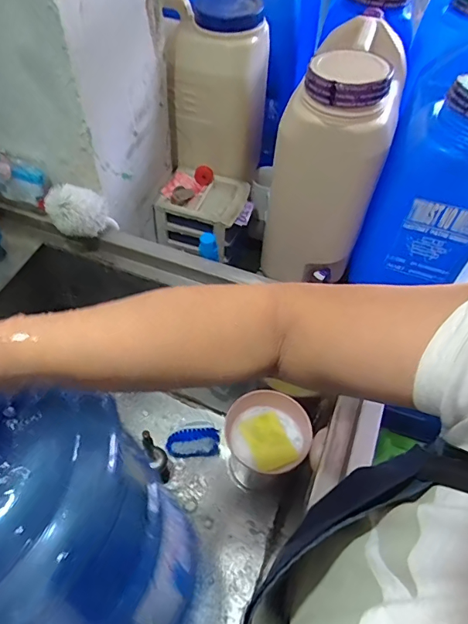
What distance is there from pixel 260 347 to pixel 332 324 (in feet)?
0.18

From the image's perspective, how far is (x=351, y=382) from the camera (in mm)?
279

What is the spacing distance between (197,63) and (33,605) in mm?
813

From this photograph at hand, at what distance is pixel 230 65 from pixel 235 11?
0.10 metres

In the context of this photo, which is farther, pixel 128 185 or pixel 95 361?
pixel 128 185

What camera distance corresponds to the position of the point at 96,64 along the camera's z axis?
22.84 inches

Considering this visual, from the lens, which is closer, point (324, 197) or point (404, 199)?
point (404, 199)

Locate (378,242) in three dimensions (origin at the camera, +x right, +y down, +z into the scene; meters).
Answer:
(0.243, -0.116, 0.767)

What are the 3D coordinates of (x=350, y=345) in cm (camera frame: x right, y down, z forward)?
(7.0, 2.1, 27.1)

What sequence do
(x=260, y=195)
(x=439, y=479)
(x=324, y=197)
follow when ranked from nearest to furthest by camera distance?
(x=439, y=479) < (x=324, y=197) < (x=260, y=195)

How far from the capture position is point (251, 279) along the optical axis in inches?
25.57

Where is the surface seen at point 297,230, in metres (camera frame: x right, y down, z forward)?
(0.115, -0.148, 0.832)

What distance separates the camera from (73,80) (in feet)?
1.81

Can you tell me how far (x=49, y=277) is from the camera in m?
0.79

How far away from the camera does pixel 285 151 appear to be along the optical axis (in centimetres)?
72.8

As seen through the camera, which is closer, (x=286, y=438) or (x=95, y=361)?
(x=95, y=361)

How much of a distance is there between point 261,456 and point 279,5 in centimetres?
90.3

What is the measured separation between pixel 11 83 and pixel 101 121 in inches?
4.69

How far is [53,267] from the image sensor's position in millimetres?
785

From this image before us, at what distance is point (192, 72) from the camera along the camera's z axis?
805mm

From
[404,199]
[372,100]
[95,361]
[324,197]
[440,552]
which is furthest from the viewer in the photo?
[324,197]

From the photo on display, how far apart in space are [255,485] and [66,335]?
67.3cm

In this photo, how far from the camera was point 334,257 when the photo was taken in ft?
2.73
